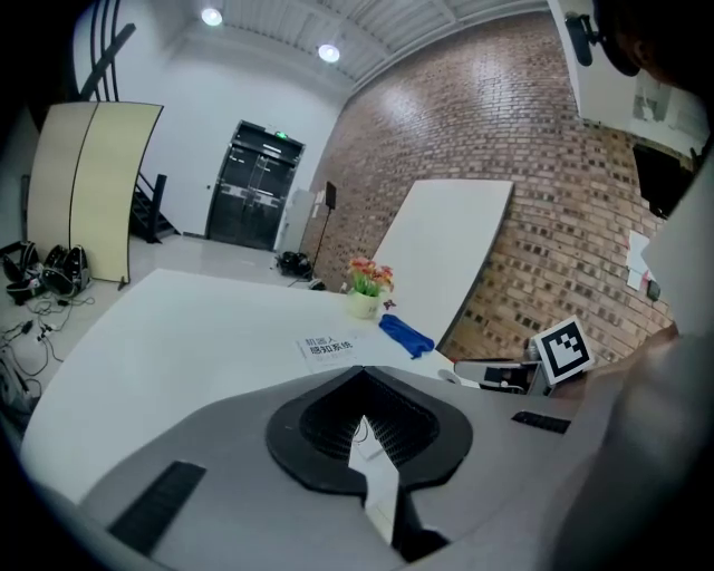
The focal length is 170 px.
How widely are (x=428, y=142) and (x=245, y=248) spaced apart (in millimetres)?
4802

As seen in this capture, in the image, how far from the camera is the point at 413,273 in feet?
3.887

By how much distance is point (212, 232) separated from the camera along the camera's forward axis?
11.693 ft

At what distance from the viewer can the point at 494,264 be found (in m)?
0.944

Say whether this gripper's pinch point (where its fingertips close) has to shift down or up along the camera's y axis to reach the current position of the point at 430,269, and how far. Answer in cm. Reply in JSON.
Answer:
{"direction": "up", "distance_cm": 14.7}

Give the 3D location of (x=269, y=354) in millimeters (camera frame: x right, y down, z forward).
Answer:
(-164, 128, 269)

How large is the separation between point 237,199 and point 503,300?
18.185 ft

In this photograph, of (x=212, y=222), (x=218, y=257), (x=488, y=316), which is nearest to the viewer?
(x=488, y=316)

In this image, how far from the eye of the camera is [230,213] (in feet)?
12.062

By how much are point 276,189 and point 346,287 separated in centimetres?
394.9

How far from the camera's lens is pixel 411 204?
1.414 metres

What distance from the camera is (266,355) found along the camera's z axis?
263 mm

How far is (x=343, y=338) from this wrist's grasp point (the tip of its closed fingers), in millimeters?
310

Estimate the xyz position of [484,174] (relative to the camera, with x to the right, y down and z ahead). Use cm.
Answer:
(95.8, -84.3, 99.9)

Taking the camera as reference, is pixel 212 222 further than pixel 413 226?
Yes

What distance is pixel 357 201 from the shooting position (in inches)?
91.88

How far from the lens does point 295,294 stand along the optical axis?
1.783 ft

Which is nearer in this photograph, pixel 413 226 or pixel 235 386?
pixel 235 386

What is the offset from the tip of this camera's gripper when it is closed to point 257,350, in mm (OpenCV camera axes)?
(-194, 68, 154)

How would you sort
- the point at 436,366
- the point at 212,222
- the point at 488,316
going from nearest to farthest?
1. the point at 436,366
2. the point at 488,316
3. the point at 212,222

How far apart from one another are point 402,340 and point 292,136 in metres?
5.685

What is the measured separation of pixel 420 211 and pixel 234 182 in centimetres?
480.1

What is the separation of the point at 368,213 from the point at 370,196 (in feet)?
0.830

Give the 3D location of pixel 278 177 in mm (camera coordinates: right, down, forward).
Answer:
(-2307, -2954, 4009)

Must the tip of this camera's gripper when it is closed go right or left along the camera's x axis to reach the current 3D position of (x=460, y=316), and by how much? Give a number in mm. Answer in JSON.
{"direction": "right", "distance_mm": 569}

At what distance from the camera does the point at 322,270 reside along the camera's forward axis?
2.903 metres

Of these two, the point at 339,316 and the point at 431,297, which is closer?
the point at 339,316
